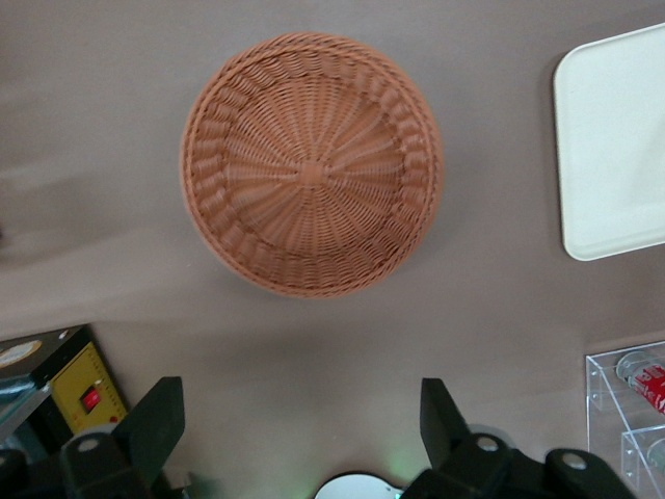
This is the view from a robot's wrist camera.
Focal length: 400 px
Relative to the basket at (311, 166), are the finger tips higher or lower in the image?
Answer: lower
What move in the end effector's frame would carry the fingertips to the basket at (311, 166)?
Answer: left 0.6 in, then up 4.1 in, then forward 13.5 in
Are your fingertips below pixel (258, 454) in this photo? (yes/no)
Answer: no
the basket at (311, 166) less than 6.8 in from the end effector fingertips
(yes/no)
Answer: no
